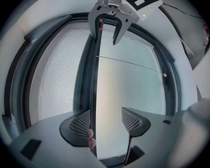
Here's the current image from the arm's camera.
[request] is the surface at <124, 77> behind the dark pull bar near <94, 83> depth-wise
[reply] yes
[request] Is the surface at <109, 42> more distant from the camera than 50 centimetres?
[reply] no
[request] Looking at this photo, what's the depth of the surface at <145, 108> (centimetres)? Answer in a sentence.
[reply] Relative to the camera, the surface at <145, 108> sits at a depth of 19.8 centimetres.
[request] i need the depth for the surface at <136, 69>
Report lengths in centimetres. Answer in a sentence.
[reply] The camera is separated from the surface at <136, 69> by 24.3 centimetres.
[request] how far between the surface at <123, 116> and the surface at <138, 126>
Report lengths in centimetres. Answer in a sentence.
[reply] The vector from the surface at <123, 116> to the surface at <138, 126> has a length of 4.4 centimetres.
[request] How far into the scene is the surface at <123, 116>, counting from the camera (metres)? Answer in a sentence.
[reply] Relative to the camera, the surface at <123, 116> sits at a depth of 0.103 metres.
